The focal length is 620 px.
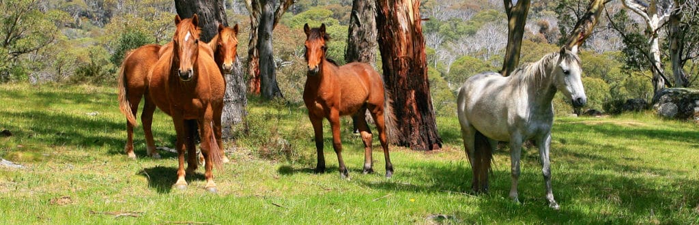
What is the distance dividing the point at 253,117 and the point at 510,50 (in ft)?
20.1

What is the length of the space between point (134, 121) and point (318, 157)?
3.00 meters

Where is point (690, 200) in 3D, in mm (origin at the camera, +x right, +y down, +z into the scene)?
(4411, 1135, 8039)

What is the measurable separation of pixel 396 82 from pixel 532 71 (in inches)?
243

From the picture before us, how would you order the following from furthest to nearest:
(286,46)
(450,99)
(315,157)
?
(450,99)
(286,46)
(315,157)

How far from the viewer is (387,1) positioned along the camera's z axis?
1312 centimetres

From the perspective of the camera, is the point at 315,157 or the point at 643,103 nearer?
the point at 315,157

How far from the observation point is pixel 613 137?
18953mm

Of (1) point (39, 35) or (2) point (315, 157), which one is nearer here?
(2) point (315, 157)

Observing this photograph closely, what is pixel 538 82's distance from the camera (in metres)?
7.31

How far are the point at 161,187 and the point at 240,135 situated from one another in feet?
11.4

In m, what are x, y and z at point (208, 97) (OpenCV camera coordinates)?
(-1.80, -0.20, 7.95)

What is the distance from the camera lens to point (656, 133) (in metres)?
20.2

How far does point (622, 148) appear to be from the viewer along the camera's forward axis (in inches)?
644

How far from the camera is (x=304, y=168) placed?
33.6ft

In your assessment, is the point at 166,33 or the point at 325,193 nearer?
the point at 325,193

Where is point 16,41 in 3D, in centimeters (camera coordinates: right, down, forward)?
(-2125, -451, 3969)

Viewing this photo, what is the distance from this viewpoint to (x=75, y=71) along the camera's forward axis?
23922mm

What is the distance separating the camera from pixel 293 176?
9164mm

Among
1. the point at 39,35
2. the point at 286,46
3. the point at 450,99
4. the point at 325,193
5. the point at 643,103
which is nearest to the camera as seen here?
the point at 325,193

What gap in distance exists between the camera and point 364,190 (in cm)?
823

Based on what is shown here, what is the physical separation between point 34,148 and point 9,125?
2.52 meters

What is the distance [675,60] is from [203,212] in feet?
102
